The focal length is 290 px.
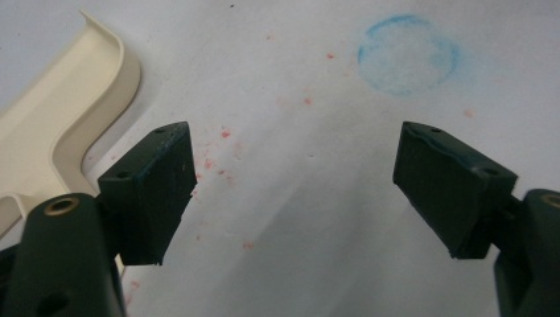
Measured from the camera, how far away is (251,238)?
125 mm

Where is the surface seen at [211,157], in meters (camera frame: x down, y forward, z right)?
(-0.001, 0.147, -0.035)

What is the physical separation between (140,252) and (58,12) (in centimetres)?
28.0

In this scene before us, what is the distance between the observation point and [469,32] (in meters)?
0.136

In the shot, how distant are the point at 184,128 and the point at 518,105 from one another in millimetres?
134

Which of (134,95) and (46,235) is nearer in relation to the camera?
(46,235)

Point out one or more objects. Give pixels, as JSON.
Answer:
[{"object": "dustpan handle", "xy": [60, 132]}]

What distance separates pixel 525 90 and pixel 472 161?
0.246ft

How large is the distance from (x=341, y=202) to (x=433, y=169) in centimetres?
4.5

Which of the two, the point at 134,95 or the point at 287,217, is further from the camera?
the point at 134,95

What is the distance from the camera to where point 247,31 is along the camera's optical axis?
0.579 feet

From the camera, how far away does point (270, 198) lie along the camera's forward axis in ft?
0.427

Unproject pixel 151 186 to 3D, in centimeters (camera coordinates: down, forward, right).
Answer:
(0.7, 7.6, -3.4)

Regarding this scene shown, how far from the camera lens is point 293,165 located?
133mm

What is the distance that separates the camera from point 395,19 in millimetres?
150

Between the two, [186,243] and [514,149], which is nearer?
[514,149]

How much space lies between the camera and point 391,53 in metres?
0.143

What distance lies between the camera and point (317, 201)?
4.88 inches
